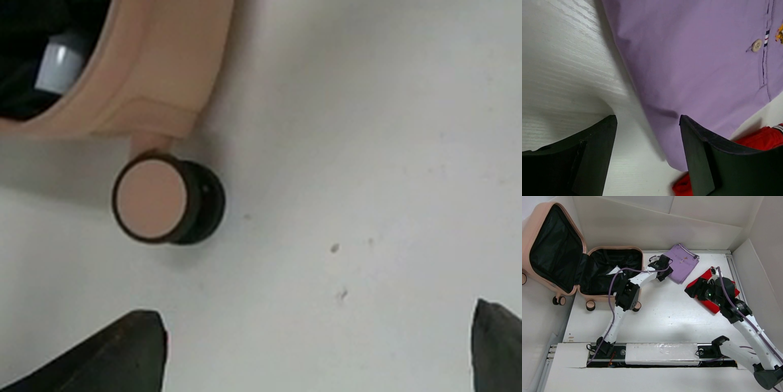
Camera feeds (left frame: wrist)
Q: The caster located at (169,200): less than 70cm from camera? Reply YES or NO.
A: YES
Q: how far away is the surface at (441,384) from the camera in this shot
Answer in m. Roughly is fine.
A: I'd say 0.40m.
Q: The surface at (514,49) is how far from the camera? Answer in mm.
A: Close to 399mm.
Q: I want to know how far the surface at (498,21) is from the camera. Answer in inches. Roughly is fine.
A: Its depth is about 16in.
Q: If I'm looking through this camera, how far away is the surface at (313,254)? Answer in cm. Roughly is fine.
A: 47cm or so.
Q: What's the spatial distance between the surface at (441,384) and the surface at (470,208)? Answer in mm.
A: About 92mm, straight-line.
